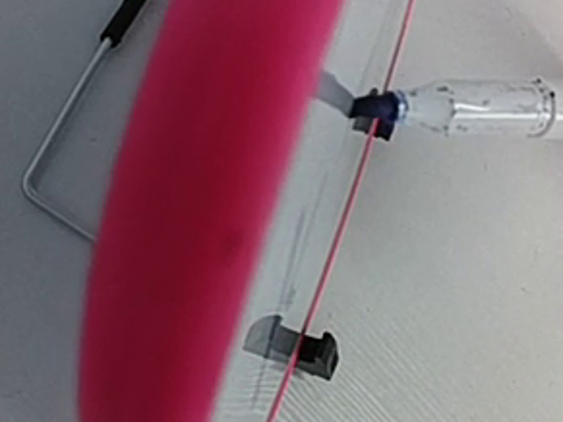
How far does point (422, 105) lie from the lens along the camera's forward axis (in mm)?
94

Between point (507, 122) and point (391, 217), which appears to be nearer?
point (507, 122)

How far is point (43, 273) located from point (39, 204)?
0.033m

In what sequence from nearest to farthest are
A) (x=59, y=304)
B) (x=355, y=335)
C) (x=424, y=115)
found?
(x=424, y=115)
(x=59, y=304)
(x=355, y=335)

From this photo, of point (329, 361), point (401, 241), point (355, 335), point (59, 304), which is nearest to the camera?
point (59, 304)

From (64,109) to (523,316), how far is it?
322 mm

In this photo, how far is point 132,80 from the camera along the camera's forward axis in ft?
1.077

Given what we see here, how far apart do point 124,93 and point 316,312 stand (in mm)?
149

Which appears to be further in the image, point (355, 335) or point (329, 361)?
point (355, 335)

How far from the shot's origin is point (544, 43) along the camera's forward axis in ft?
1.895

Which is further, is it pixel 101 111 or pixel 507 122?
pixel 101 111

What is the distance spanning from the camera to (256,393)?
307 mm

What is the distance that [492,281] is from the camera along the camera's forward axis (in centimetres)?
42.3

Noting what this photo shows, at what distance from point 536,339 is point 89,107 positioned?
32.7 centimetres

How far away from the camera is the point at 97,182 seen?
300mm

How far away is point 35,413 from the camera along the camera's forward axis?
0.251m

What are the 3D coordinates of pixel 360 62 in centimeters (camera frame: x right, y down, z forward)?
(5.3, -9.6, 42.5)

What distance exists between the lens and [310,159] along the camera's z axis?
0.370 meters

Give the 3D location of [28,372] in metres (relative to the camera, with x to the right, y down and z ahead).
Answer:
(-0.104, 0.069, 0.255)

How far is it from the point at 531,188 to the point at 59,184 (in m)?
0.350

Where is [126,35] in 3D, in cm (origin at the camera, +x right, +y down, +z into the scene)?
(-8.2, -9.3, 33.5)

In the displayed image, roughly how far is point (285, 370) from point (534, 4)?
467mm

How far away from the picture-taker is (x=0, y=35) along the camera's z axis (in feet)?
0.974
